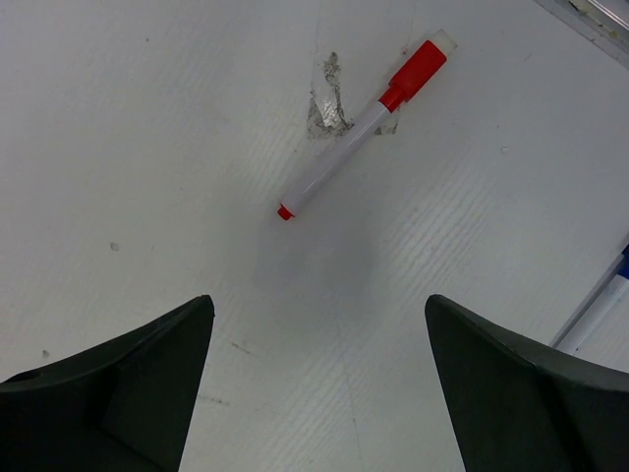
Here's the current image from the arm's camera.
From where the picture was taken, pixel 119,360 is about 3.3 inches away.
From where the picture was taken, pixel 314,154 is about 7.6 inches away.
From where the picture was taken, pixel 349,134 is about 7.5 inches away.
From where the picture was taken, pixel 52,277 is about 8.0 inches away.
From where the picture was taken, pixel 234,124 is about 7.5 inches away.
